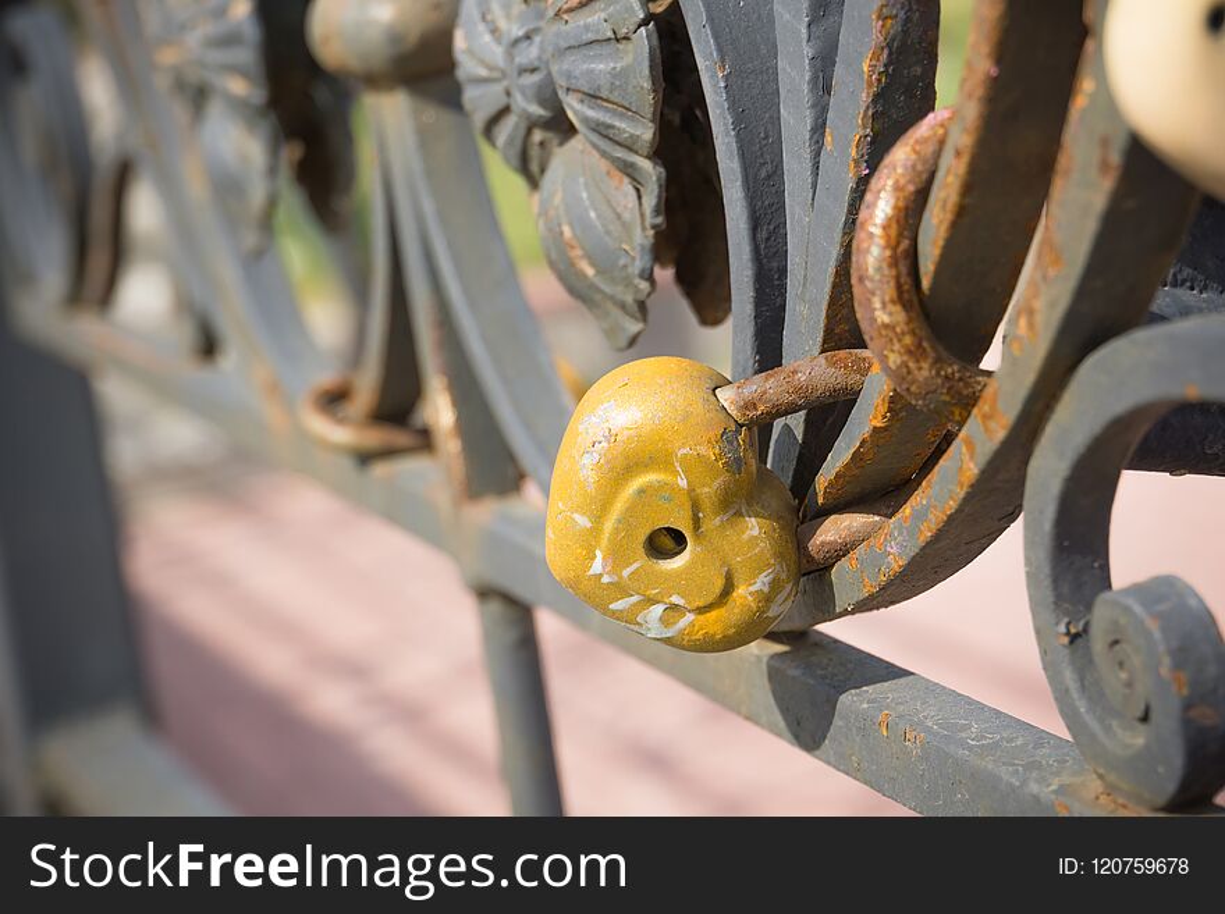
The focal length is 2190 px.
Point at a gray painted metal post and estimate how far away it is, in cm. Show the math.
Pixel: (521, 706)
Edge pixels: (499, 594), (540, 814)
Apparent size = sqrt((540 - 499)^2 + (814 - 594)^2) = 224 px
Real size ≈ 6.9 cm
Distance from the camera = focal length * real size / apparent size = 2190 * 6.9 / 224 = 67.5 cm
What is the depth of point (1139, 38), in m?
0.379
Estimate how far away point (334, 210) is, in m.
0.764
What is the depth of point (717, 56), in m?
0.480
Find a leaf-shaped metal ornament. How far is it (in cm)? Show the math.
Pixel: (596, 239)
Edge pixels: (568, 142), (629, 342)
Apparent size = sqrt((629 - 568)^2 + (342 - 142)^2) = 209 px
Real size ≈ 5.1 cm
Distance from the camera = focal length * real size / apparent size = 2190 * 5.1 / 209 = 53.4 cm
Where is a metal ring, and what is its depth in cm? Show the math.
Pixel: (901, 281)
Edge pixels: (892, 148), (923, 409)
Apparent size = sqrt((923 - 892)^2 + (409 - 148)^2) = 263 px
Real size ≈ 5.2 cm
Distance from the camera = focal length * real size / apparent size = 2190 * 5.2 / 263 = 43.3 cm
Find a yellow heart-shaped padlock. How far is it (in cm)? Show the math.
Pixel: (671, 511)
Edge pixels: (607, 374), (732, 647)
Apparent size = sqrt((732 - 607)^2 + (647 - 374)^2) = 300 px
Real size ≈ 6.5 cm
Distance from the camera = focal length * real size / apparent size = 2190 * 6.5 / 300 = 47.5 cm
